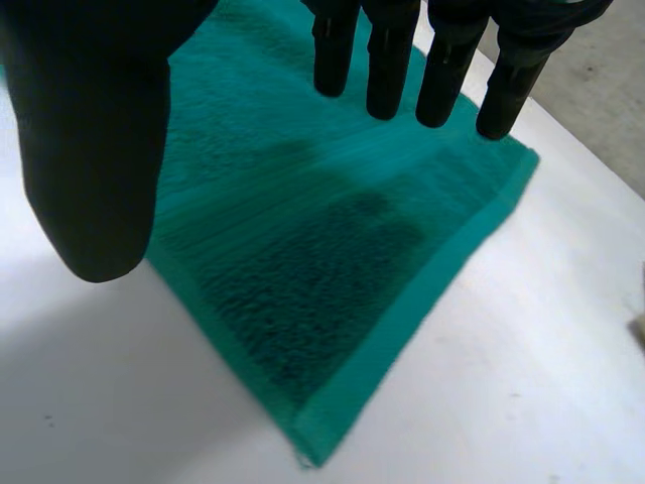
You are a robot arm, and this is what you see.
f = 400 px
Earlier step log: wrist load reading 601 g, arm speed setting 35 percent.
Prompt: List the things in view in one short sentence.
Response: A green towel, a white surface, black gripper fingers and part of a grey floor-like area are in view.

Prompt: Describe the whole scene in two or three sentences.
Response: A green towel with a flat hemmed border lies on a white surface, with one corner pointing toward the bottom of the view. Black gripper fingers reach in from the top and left. A grey, floor-like area shows in the upper right.

Prompt: If you measured straight from the spot at pixel 378,418 to the towel located at 303,262 with a ruler, what would you get in inches? Reply in plain English.
Response: It's about 2.7 inches.

Prompt: Is the gap between the camera and the spot at pixel 616,152 smaller than 17 inches?
Response: no

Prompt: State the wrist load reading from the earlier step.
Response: 601 g

Prompt: I need to know if the towel located at 303,262 is closer than 4 inches to the camera.
Response: no

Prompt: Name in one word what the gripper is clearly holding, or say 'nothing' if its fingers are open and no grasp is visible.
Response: Nothing

